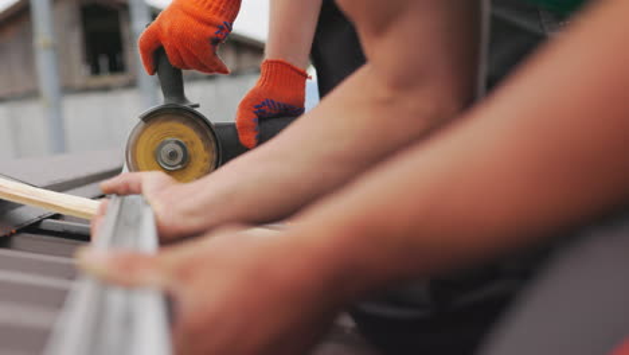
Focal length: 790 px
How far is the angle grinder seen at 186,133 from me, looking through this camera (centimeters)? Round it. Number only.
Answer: 107
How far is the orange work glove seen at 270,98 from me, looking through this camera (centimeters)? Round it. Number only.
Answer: 107
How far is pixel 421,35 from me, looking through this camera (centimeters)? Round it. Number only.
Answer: 61
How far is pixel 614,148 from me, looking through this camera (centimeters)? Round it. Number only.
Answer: 48
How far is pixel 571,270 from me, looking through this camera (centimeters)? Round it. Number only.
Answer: 52
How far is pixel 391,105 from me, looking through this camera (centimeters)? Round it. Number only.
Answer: 65
